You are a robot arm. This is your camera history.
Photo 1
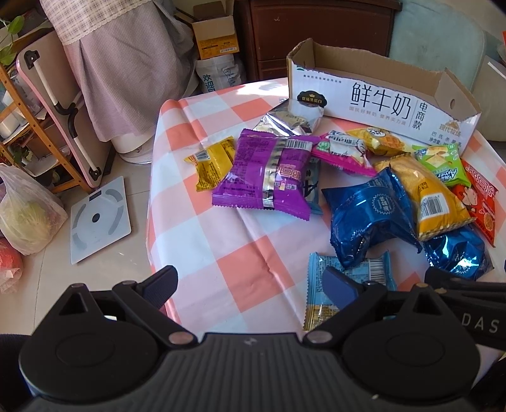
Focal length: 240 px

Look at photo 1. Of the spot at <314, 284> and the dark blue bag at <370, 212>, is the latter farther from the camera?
no

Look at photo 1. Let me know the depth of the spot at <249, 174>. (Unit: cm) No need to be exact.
about 21 cm

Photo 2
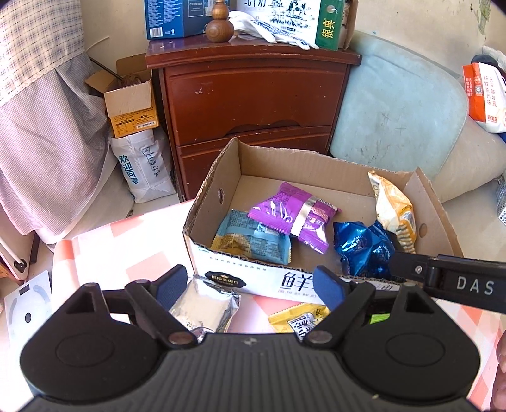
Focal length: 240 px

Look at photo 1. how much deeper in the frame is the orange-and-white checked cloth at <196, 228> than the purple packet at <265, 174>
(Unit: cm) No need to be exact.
about 4 cm

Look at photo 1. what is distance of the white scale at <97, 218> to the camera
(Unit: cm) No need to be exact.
about 65 cm

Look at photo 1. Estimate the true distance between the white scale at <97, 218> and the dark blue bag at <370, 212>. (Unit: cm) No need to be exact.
about 76 cm

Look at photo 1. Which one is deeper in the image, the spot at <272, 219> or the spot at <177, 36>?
the spot at <177, 36>

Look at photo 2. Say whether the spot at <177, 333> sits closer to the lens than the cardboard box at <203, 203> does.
yes

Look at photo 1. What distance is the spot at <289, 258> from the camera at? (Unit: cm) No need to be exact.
about 21 cm

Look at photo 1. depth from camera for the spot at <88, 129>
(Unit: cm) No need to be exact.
about 63 cm

